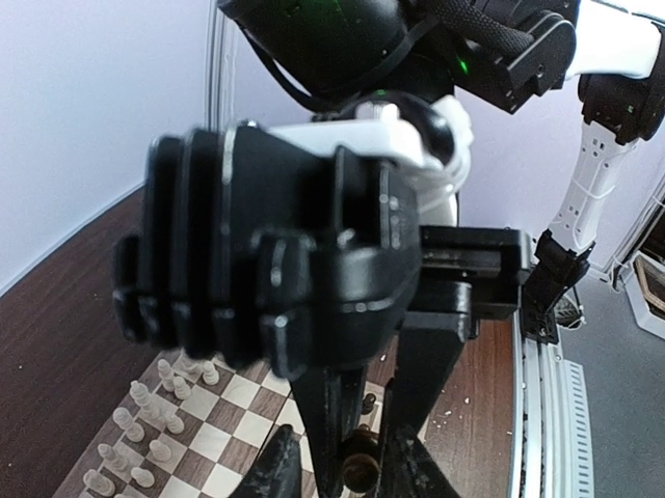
At what distance from the camera does the point at <573, 203> appear?
A) 389 mm
B) 1243 mm
C) 573 mm
D) 844 mm
=> A)
Now determine: the point at <587, 280> or the point at <52, 297>, which is farther from the camera?
A) the point at <587, 280>
B) the point at <52, 297>
=> A)
Camera distance of the point at <202, 471>?
A) 56 mm
B) 525 mm
C) 249 mm
D) 118 mm
=> C)
If I'm looking through this camera, how far away is the point at <196, 52>?
A) 285 mm
B) 1361 mm
C) 2973 mm
D) 623 mm
=> D)
